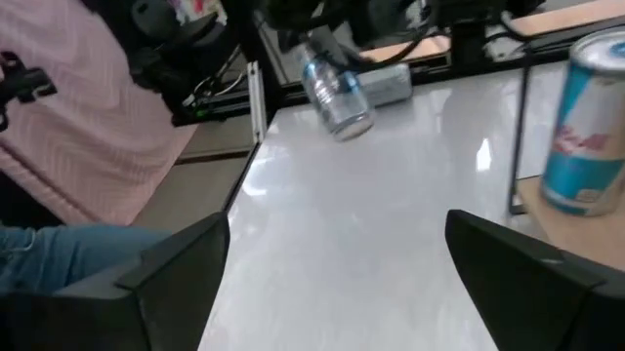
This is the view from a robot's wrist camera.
Were the can near (582, 183) dragged directly toward the gripper, would it drift left or right in this view? Left.
From the camera's view, which side of the gripper, right or left, is the same side the can near (582, 183) is on? Right.
Would panning the wrist camera slightly left bring the light-brown shelf board near (587, 235) nearer the image centre? No.
